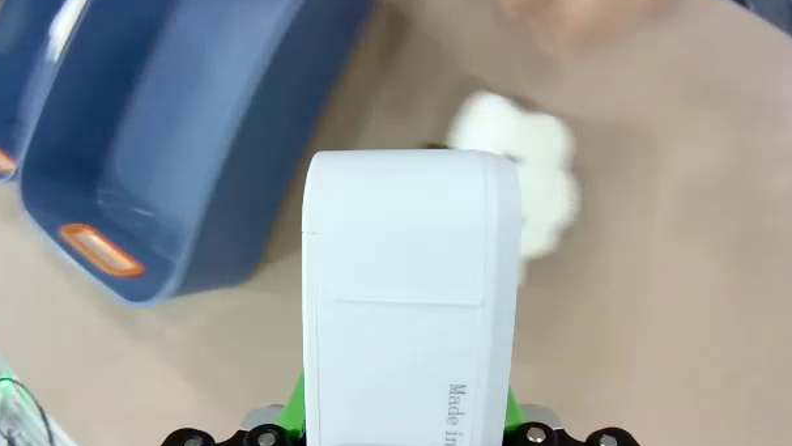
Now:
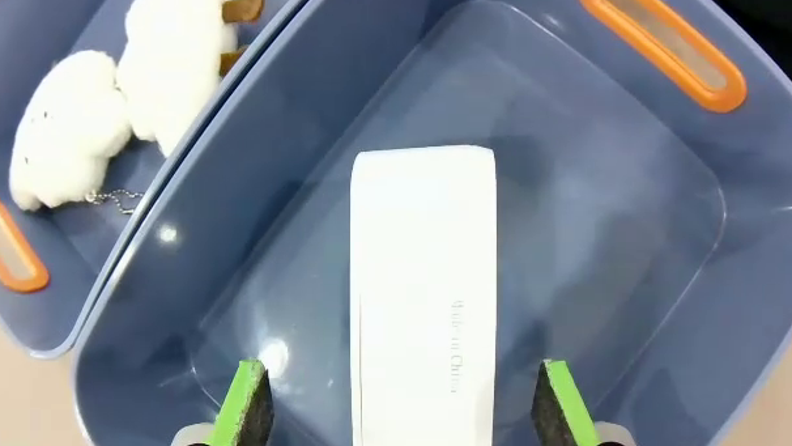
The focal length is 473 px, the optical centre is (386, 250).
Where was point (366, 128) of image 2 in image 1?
[170, 38]
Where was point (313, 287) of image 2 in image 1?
[153, 127]
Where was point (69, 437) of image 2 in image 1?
[46, 306]
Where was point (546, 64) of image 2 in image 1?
out of view
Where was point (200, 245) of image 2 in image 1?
[84, 106]
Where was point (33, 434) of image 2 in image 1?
[26, 322]
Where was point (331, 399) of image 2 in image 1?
[166, 187]
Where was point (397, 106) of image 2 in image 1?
[183, 21]
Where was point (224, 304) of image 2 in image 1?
[114, 157]
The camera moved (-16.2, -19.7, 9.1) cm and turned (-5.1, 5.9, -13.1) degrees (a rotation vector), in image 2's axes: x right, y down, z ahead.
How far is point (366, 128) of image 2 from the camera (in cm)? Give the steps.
Match in image 1: (170, 38)
Lens distortion: too large to triangulate
Depth by eye ≈ 22.4 cm
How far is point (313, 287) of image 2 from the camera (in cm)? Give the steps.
Match in image 1: (153, 127)
Lens distortion: too large to triangulate
Depth by eye ≈ 23.1 cm
